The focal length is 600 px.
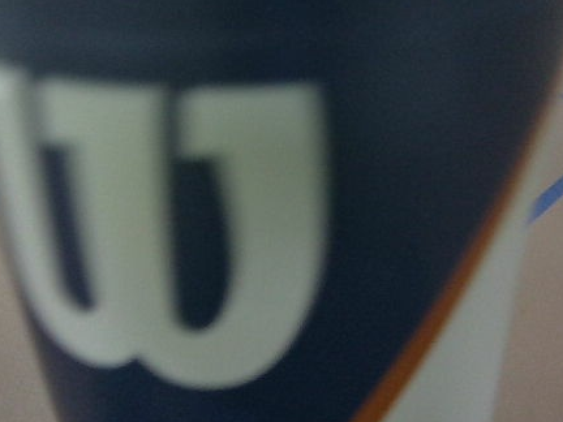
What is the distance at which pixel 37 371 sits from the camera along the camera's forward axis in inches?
11.12

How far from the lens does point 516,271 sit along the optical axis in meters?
0.31

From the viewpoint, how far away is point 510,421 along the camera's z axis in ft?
0.81

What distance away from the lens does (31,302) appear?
1.027 ft

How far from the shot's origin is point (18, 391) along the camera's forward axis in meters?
0.27

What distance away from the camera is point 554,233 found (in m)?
0.35

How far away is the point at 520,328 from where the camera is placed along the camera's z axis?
290 millimetres

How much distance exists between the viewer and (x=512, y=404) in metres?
0.26

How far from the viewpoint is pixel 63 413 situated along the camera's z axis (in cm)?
26.1
